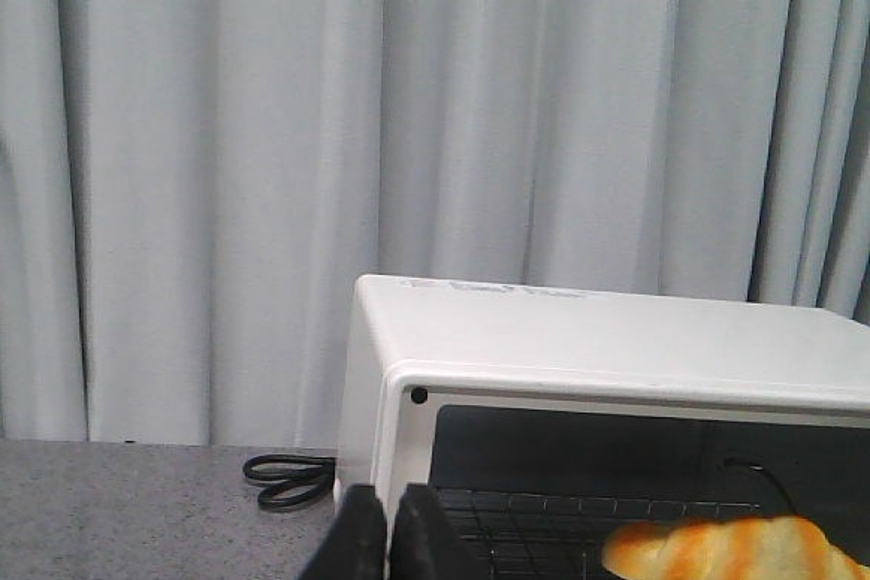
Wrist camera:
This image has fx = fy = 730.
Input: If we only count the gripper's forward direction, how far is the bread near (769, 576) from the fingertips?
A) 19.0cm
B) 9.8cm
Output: A
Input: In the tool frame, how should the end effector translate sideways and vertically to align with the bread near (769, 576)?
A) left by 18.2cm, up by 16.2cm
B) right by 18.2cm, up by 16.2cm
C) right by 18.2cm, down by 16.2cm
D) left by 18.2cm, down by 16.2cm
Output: C
